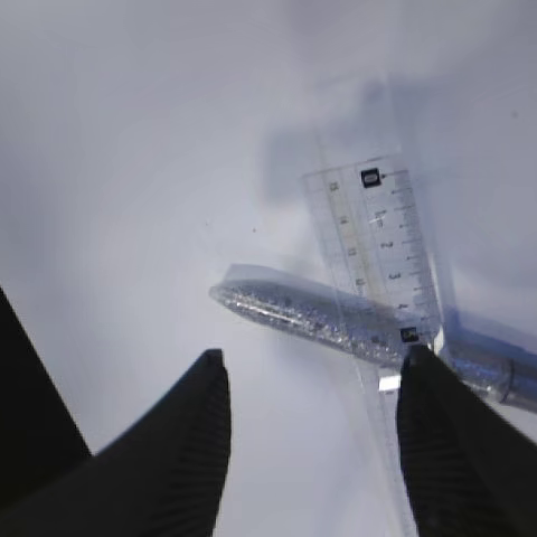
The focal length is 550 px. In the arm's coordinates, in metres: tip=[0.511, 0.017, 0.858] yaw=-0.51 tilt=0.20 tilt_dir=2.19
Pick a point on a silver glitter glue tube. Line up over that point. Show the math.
Silver glitter glue tube: at (324, 316)
Spot straight below the gripper: (341, 260)
Gap right in the image ≈ -0.005 m
Gap up in the image ≈ -0.019 m
Image right, in the arm's axes = (cos(yaw), sin(yaw)) = (cos(-0.51), sin(-0.51)) = (0.873, -0.488)
Image up, in the arm's axes = (-sin(yaw), cos(yaw)) = (0.488, 0.873)
Move = gap right × image right + gap up × image up = -0.005 × (0.873, -0.488) + (-0.019) × (0.488, 0.873) = (-0.014, -0.014) m
Goal = tip + move = (0.511, 0.017) + (-0.014, -0.014) = (0.497, 0.003) m
Distance to move = √((-0.014)² + (-0.014)²) = 0.01980 m
Lined up to begin with (within 0.02 m)? 0.01980 < 0.02, so yes
